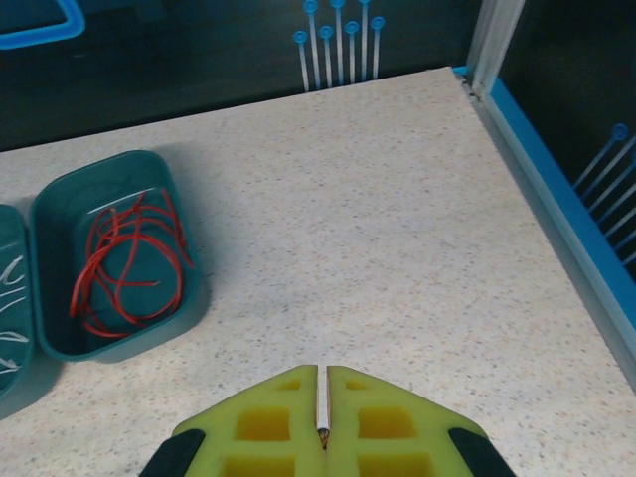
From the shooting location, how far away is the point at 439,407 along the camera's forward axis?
0.070 meters

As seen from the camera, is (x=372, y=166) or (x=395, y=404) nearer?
(x=395, y=404)

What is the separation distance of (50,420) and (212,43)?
48.6 cm

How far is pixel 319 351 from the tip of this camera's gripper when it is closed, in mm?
322

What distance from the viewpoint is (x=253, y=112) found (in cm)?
59.2

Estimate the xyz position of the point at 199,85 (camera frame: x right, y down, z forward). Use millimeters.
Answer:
(-178, -231, 572)

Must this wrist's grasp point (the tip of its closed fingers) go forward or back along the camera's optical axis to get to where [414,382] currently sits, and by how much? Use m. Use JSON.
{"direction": "forward", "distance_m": 0.290}

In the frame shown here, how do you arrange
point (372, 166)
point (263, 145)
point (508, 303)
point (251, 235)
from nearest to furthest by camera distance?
point (508, 303)
point (251, 235)
point (372, 166)
point (263, 145)

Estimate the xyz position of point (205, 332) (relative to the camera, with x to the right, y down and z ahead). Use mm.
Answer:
(-125, 98, 424)

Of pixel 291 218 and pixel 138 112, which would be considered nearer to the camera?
pixel 291 218

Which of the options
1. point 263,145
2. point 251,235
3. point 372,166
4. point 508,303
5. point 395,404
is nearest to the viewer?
point 395,404

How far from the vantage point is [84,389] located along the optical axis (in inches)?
15.88

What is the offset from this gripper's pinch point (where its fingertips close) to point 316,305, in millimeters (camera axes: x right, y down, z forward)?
(-5, 35, 337)

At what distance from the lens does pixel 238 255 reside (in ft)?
1.540

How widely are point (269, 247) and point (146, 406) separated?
0.699ft

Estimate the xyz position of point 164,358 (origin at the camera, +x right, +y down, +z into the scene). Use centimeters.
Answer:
(-16.6, 12.4, 41.4)

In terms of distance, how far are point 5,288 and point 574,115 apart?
717 mm

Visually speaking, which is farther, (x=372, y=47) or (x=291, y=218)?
(x=372, y=47)

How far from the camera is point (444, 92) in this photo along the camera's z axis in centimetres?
58.3

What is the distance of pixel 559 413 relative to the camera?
35.8cm

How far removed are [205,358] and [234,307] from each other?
61mm

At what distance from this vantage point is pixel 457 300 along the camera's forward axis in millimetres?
421

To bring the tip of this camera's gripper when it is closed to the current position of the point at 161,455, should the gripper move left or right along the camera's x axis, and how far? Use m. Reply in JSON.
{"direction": "left", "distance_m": 0.025}

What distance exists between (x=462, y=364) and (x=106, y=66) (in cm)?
57.7

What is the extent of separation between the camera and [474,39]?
0.585m

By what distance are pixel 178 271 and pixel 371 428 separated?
40.7 cm

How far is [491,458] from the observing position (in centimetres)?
5.5
